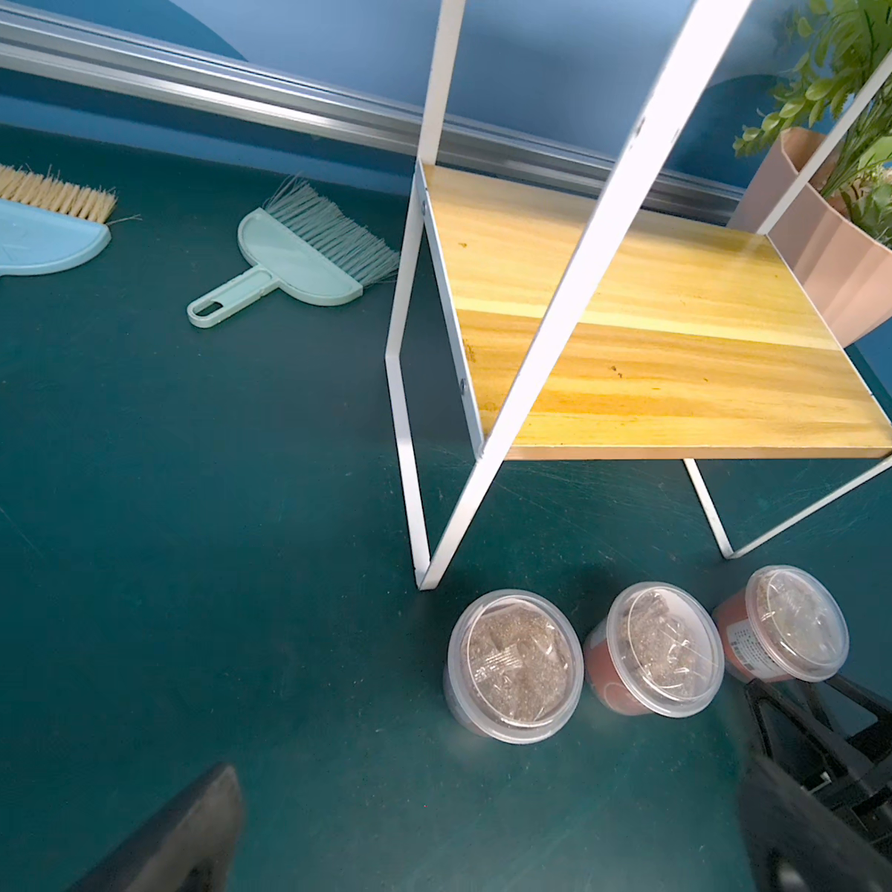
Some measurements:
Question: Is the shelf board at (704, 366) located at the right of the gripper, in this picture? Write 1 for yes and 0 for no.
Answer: 1

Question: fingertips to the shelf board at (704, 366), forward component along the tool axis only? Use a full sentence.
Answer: Ignoring sideways offset, the shelf board at (704, 366) is ahead of the fingertips along the approach axis by 22.2 cm.

